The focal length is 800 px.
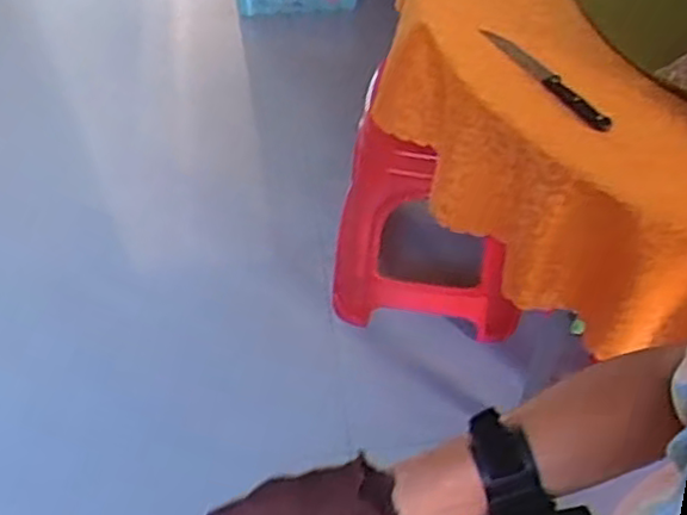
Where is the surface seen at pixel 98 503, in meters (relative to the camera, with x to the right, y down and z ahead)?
(-0.711, 0.715, 2.316)

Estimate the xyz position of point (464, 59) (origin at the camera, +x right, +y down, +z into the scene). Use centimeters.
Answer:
(16.5, -27.0, 109.6)

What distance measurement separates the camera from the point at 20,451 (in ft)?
7.285

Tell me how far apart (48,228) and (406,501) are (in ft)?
6.268

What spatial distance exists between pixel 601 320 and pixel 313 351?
1.366m

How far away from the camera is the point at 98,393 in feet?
7.596

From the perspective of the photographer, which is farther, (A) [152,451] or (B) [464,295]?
(A) [152,451]

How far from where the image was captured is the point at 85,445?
2304mm

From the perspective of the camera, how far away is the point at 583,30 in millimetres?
1093

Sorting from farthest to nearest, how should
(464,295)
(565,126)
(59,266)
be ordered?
(59,266)
(464,295)
(565,126)

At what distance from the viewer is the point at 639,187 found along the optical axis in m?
0.953

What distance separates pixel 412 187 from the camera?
4.640ft

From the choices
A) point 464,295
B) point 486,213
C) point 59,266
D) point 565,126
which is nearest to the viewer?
point 565,126

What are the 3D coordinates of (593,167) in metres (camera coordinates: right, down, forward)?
(0.301, -0.108, 0.968)

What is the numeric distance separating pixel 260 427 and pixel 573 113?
5.547 ft

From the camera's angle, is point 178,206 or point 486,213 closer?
point 486,213

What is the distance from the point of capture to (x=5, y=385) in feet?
7.281

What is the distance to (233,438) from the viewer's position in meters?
2.447

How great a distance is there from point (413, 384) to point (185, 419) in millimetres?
1039

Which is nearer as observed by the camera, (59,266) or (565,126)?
(565,126)

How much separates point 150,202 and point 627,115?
152.5 cm

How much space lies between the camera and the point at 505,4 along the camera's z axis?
1.128 meters

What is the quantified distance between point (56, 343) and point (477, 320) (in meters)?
1.264
